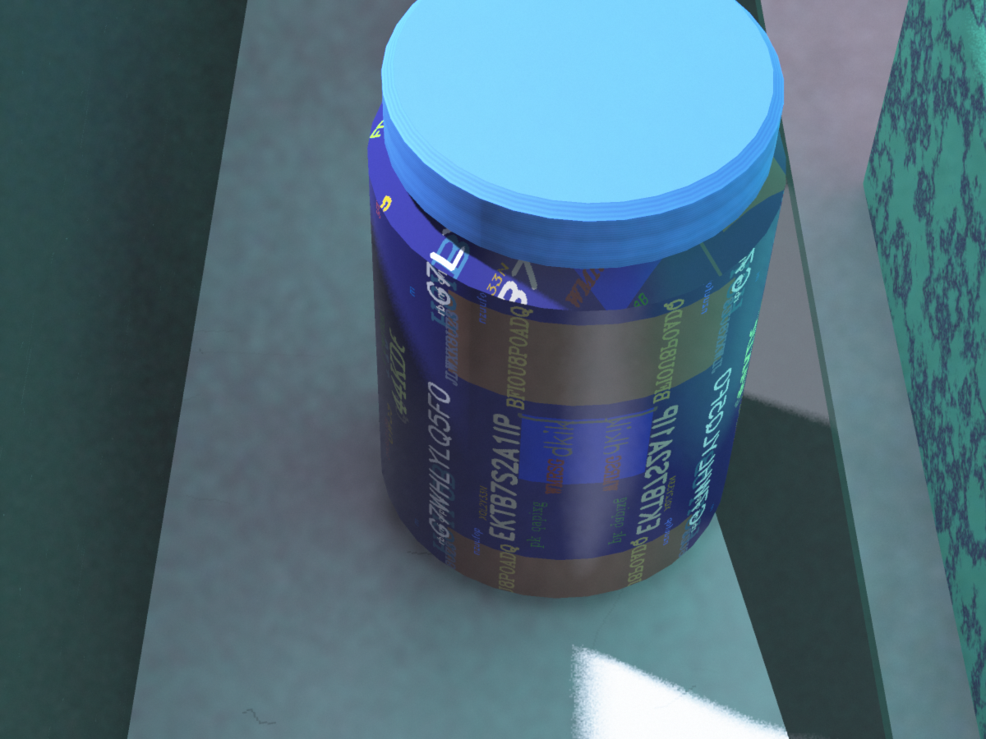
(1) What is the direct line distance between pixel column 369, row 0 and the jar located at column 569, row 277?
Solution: It's about 21.1 cm.
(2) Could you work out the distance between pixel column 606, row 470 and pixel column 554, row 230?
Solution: I'd say 6.2 cm.
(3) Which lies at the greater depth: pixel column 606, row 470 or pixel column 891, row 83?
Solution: Pixel column 891, row 83 sits farther back.
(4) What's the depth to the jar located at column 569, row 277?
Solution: That's 30.2 cm.
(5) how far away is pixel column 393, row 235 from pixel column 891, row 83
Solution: Just about 120.2 cm.
